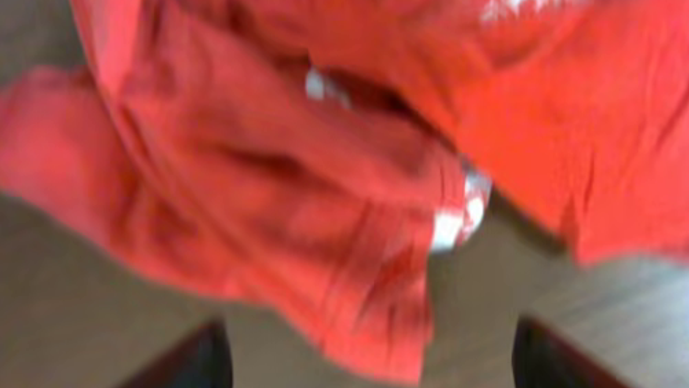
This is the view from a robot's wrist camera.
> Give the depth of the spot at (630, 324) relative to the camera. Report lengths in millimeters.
approximately 221 millimeters
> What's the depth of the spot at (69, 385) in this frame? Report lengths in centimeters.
approximately 25.5 centimeters
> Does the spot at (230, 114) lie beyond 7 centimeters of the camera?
yes
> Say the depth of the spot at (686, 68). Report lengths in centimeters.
approximately 19.1 centimeters
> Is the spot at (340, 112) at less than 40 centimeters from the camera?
yes
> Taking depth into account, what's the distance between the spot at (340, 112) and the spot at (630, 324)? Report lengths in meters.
approximately 0.184 meters
